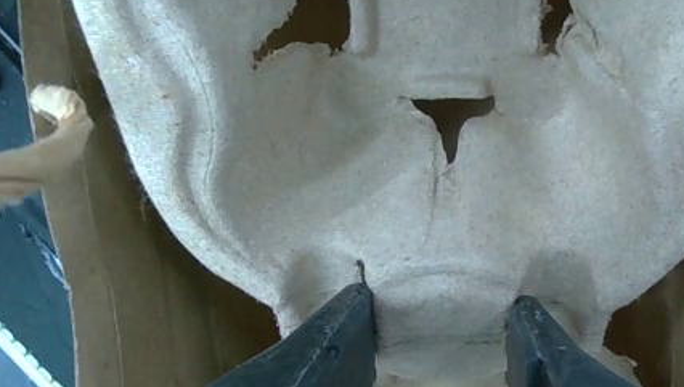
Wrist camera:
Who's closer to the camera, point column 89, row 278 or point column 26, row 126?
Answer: Looks like point column 89, row 278.
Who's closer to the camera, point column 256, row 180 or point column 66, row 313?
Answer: Looks like point column 256, row 180.
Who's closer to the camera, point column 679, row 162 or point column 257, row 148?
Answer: Looks like point column 679, row 162.
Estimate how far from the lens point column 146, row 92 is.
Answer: Roughly 12.1 centimeters.
